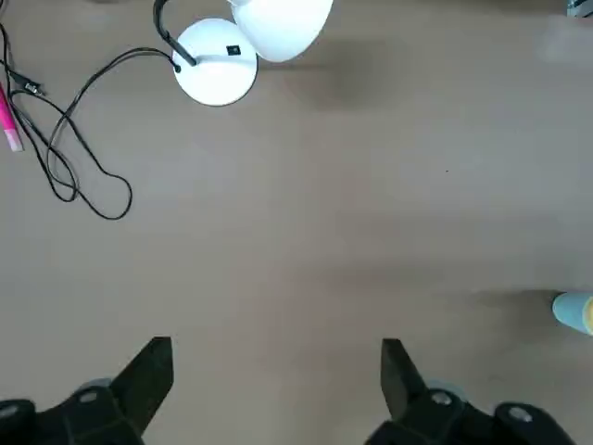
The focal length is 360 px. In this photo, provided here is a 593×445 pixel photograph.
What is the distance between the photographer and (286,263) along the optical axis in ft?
2.091

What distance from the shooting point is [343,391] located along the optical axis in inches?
26.16

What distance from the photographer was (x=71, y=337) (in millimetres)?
642

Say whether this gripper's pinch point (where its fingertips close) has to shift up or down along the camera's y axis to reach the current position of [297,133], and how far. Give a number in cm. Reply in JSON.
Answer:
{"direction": "up", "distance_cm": 21.2}

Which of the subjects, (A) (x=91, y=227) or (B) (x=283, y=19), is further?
(A) (x=91, y=227)

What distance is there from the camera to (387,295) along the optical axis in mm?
648

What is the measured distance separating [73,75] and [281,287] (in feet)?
1.646

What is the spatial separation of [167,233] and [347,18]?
47.7 centimetres

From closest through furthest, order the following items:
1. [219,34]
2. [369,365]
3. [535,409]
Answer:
[535,409]
[219,34]
[369,365]

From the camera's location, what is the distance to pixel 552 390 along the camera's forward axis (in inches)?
26.56

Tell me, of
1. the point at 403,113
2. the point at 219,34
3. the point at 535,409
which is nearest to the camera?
the point at 535,409

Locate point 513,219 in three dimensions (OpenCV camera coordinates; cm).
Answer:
(38.6, -1.5, 64.0)

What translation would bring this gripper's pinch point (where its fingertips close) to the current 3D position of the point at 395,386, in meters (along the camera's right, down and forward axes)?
(0.041, 0.002, -0.037)

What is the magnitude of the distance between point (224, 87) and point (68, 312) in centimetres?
48.3

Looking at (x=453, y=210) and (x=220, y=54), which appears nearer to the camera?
(x=220, y=54)

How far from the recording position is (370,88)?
61.0 centimetres

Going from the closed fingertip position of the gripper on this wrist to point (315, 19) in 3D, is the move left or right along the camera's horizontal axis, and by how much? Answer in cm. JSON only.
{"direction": "right", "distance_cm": 2.4}

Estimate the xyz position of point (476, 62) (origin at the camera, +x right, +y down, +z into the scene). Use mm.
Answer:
(306, -283, 610)

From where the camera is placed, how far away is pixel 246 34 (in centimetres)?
36.4

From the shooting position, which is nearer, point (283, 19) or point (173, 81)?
point (283, 19)

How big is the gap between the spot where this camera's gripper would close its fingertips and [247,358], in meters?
0.538

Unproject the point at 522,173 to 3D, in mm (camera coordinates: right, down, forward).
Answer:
(397, -95, 631)

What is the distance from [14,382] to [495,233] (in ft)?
2.984

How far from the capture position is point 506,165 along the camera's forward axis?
629 millimetres

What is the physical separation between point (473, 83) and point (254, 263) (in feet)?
1.607

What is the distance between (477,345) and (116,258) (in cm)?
67.4

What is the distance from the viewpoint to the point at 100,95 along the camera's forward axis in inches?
23.61
